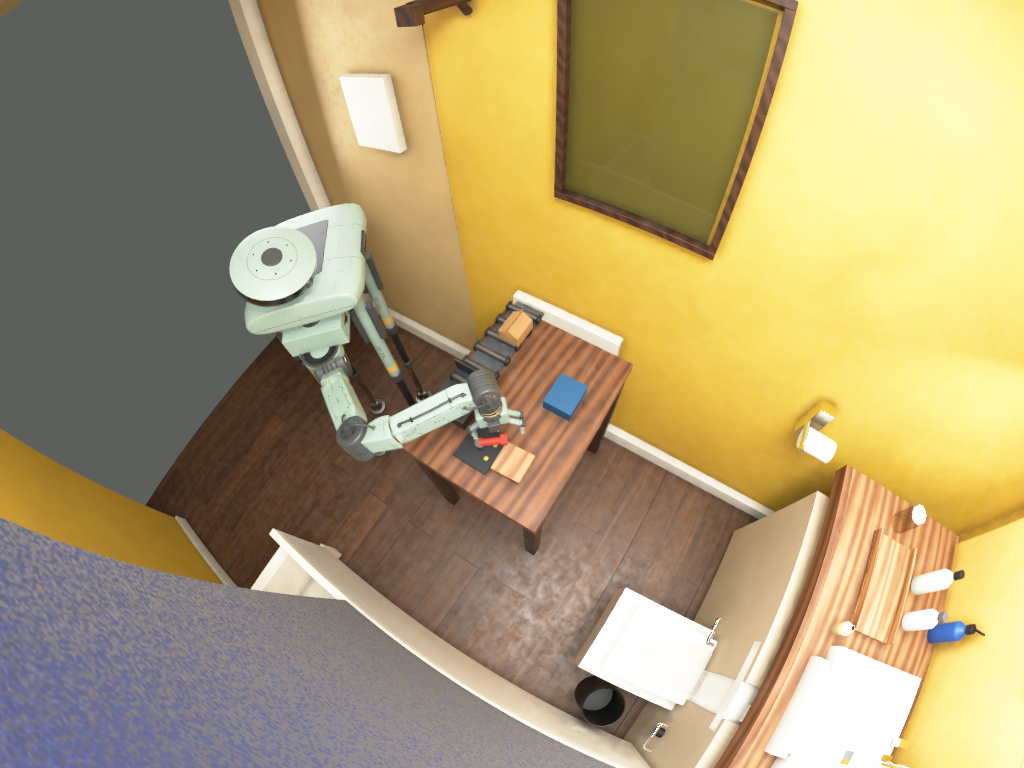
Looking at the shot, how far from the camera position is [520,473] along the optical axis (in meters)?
1.226

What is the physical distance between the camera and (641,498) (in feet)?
6.484

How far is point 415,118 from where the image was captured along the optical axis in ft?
3.821

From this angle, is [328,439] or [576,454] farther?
[328,439]

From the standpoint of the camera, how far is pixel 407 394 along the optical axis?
1733 millimetres

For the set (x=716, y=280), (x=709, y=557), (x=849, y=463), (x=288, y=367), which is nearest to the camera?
(x=716, y=280)

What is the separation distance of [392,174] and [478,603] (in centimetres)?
189.0

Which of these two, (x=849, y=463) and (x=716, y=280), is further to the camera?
(x=849, y=463)

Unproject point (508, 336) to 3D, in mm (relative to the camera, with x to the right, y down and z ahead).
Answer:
(-12, -161, 1421)

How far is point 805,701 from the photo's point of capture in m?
0.678

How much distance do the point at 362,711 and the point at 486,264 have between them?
1519 millimetres

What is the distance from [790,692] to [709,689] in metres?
0.395

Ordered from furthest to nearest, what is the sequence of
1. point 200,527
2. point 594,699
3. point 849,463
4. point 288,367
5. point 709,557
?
point 288,367 → point 200,527 → point 709,557 → point 594,699 → point 849,463

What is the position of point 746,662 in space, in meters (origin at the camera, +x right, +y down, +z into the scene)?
(0.734, 0.872, 0.969)

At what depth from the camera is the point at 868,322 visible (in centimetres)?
81.5

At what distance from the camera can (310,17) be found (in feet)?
3.072

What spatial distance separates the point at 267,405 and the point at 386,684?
207.9 cm

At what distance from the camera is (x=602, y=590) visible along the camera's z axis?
1.767 metres

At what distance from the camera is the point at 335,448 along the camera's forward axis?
217.7cm

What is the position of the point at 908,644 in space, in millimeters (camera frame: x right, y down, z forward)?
(1279, 840, 725)

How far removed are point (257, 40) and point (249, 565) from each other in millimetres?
2523

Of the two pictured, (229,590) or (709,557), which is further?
(709,557)

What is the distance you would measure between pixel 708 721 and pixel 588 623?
82.4 centimetres
